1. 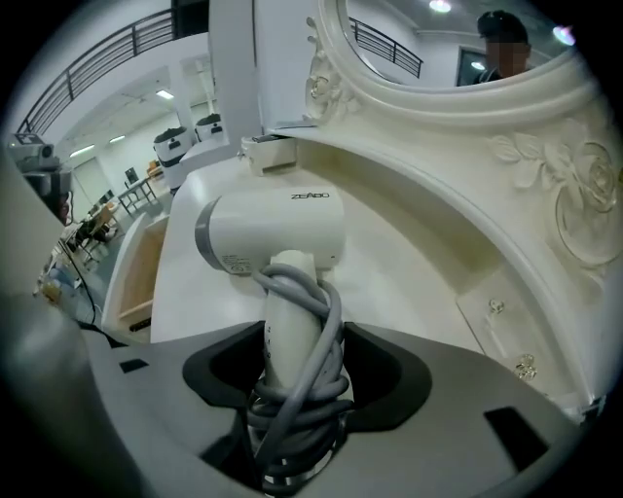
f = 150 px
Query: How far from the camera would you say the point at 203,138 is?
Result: About 151.3 cm
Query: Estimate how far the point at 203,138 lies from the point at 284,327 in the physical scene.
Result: About 267.8 cm
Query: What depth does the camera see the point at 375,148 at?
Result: About 17.7 cm
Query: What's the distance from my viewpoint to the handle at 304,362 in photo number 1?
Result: About 6.6 cm
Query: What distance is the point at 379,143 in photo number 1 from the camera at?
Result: About 20.4 cm
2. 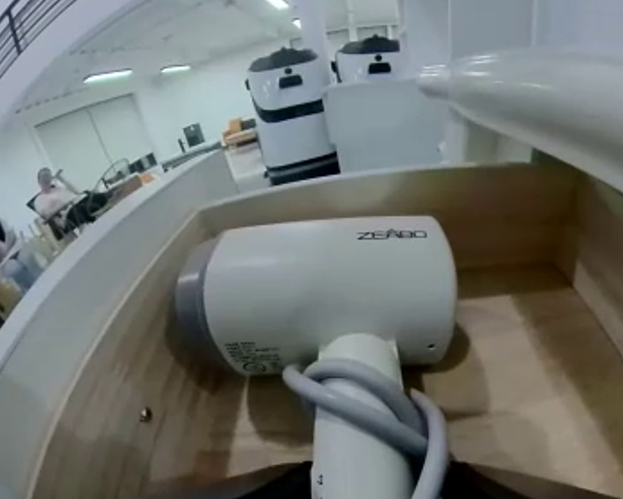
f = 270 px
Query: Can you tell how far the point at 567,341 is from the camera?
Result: About 10.7 cm
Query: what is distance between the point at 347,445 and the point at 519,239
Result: About 17.7 cm
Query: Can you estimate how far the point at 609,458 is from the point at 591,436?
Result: About 1.5 cm
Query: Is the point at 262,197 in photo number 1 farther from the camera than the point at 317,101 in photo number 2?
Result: No
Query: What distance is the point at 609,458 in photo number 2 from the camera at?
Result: About 5.0 cm
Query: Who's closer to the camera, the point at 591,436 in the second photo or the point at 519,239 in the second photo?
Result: The point at 591,436 in the second photo
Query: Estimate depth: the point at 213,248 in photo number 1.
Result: About 10.6 cm
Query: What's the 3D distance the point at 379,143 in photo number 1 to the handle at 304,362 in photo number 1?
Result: About 30.4 cm
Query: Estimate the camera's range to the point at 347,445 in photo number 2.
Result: About 7.2 cm
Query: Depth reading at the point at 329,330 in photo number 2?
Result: About 10.6 cm
